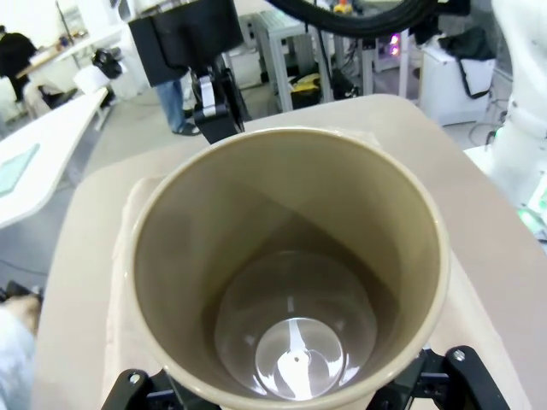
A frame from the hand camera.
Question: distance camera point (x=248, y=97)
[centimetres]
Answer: 236.9

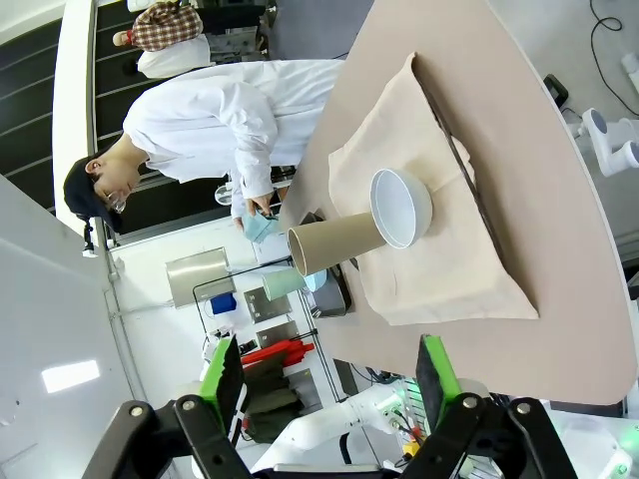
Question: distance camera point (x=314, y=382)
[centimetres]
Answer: 459.0

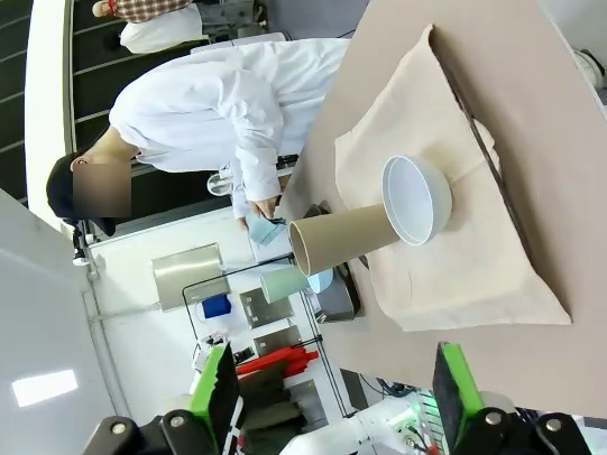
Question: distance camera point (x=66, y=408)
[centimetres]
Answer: 265.8

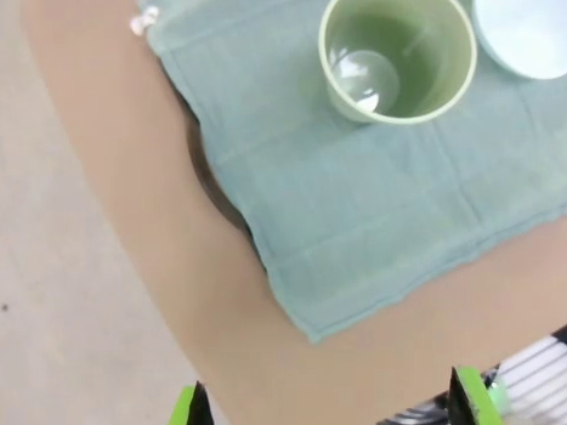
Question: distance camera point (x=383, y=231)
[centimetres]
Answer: 38.8

